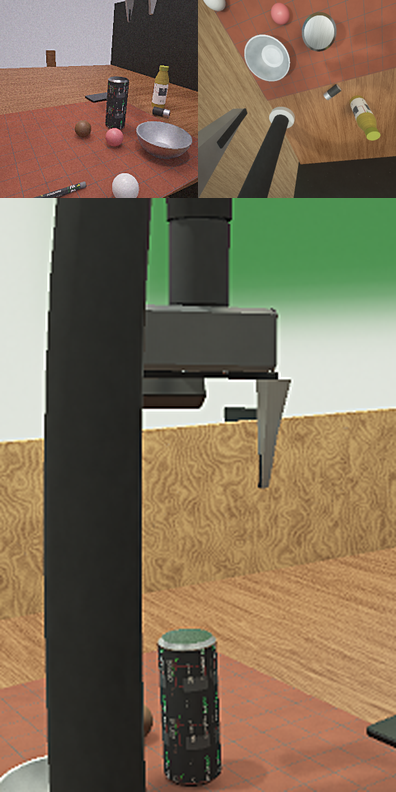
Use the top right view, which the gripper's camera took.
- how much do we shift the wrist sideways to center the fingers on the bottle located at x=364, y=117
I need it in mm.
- Right: 124 millimeters.
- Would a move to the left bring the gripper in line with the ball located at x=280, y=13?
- Yes.
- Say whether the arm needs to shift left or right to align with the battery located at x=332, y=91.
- Right.
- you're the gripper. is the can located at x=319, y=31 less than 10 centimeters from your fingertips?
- No.
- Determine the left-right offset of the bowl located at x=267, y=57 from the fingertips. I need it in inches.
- Left: 5.1 inches.
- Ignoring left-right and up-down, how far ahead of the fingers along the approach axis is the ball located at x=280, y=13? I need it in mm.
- 237 millimeters.
